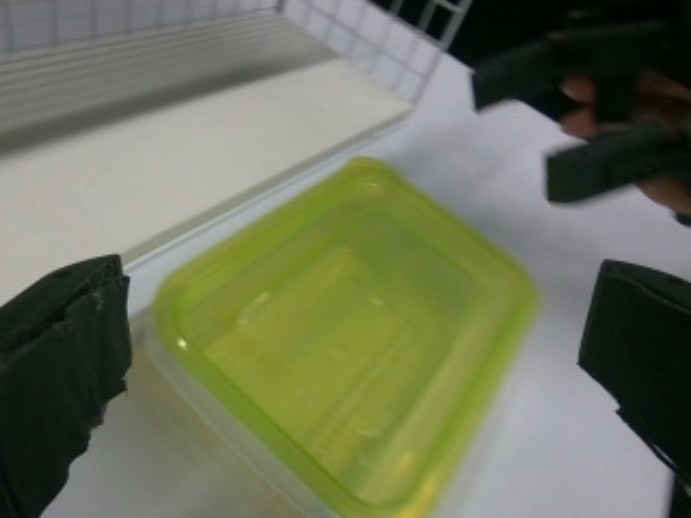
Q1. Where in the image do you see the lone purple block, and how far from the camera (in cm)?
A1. I'd need a view that shows the lone purple block, and this one doesn't.

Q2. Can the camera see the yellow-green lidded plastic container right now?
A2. Yes

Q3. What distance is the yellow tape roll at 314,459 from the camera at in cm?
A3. This photo doesn't show any yellow tape roll.

